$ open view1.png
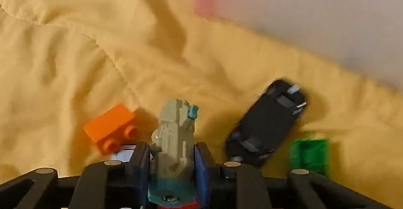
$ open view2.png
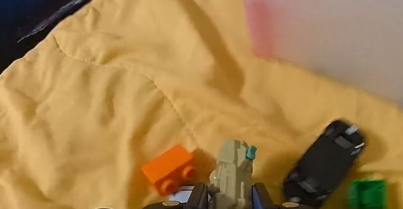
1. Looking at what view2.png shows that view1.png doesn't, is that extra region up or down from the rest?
up
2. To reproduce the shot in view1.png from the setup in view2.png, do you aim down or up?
down
